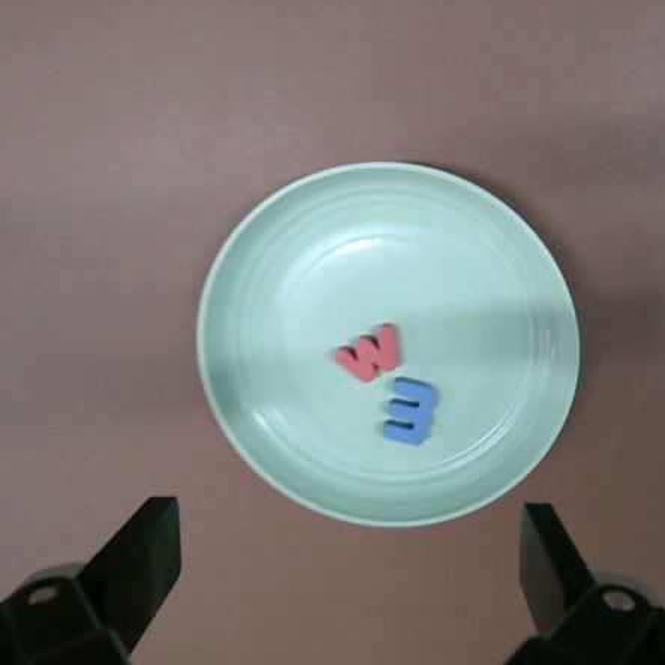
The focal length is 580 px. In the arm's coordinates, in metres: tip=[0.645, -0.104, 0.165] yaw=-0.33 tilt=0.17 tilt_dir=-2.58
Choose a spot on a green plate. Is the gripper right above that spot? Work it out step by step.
Green plate: pixel (361, 246)
Spot straight below the gripper: (400, 361)
Gap right in the image ≈ -0.019 m
Gap up in the image ≈ 0.063 m
Image right, in the arm's axes = (cos(yaw), sin(yaw)) = (cos(-0.33), sin(-0.33)) = (0.946, -0.324)
Image up, in the arm's axes = (-sin(yaw), cos(yaw)) = (0.324, 0.946)
Move = gap right * image right + gap up * image up = -0.019 * (0.946, -0.324) + 0.063 * (0.324, 0.946) = (0.002, 0.066) m
Goal = tip + move = (0.645, -0.104) + (0.002, 0.066) = (0.647, -0.038) m
Length of the move = sqrt(0.002^2 + 0.066^2) = 0.066 m
Lined up (within 0.02 m)? 0.066 >= 0.02, so no
